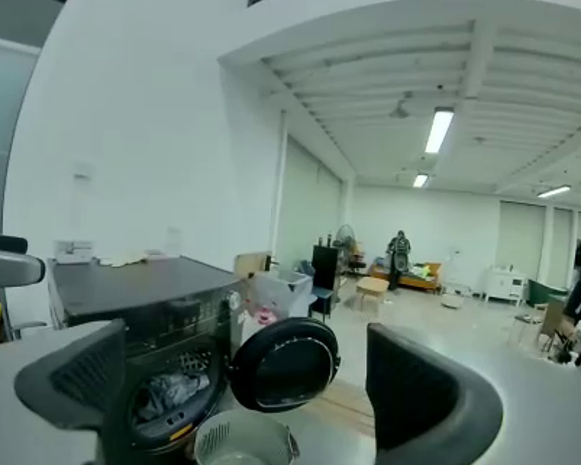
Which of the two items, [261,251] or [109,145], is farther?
[261,251]

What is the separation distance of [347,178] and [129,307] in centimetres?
600.6

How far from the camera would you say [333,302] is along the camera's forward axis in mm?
3568

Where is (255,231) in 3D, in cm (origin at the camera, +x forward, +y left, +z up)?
(227.4, 36.2, 1.4)

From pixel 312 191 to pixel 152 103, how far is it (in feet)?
10.491

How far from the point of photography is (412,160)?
13.648ft

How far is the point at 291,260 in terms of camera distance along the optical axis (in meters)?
3.419

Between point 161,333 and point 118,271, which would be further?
point 118,271

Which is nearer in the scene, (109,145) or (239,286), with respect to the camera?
(239,286)

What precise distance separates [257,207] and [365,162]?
3.628 meters

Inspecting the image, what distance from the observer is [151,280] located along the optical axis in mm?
588

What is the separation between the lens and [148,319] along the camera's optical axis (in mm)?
435

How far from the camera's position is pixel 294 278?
2.372 metres

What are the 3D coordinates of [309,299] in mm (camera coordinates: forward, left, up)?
(2548, -233, -779)

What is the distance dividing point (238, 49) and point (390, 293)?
5447mm

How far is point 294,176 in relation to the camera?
3289 millimetres

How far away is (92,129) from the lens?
2.525ft
